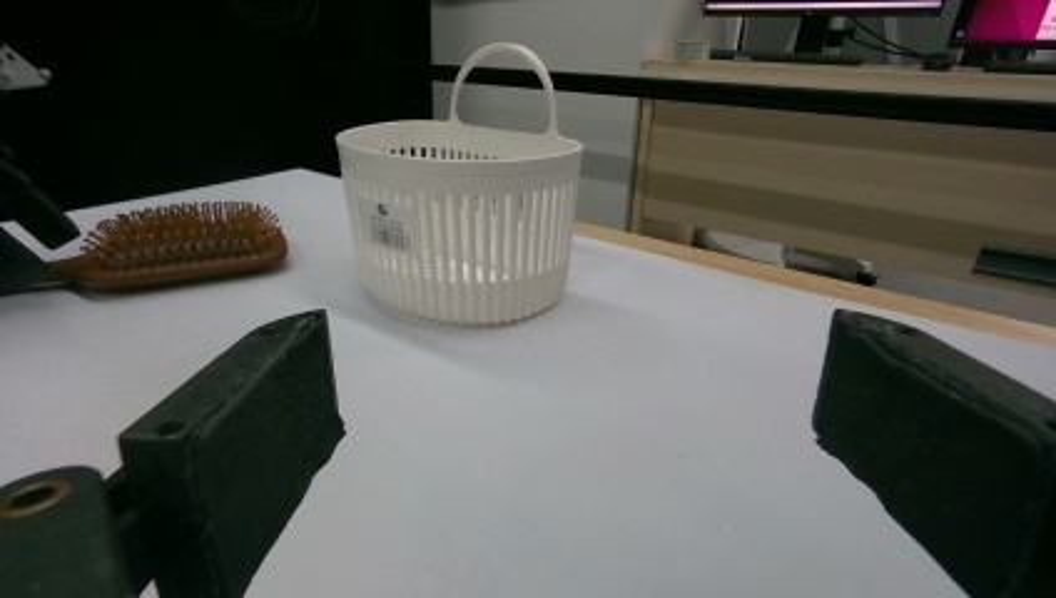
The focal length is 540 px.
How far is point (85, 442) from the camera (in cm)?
22.7
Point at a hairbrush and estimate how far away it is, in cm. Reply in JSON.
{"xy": [175, 245], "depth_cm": 38.0}
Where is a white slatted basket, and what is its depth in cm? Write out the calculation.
Position in the image: (462, 225)
Opposite edges: (349, 208), (578, 169)
Apparent span = √((578 - 349)² + (208 - 169)²) = 232 px
Physical span ≈ 13.8 cm
Depth = focal length × physical span / apparent span = 540 × 13.8 / 232 = 32.1 cm
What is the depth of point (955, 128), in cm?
109.7
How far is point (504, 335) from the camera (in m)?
0.320
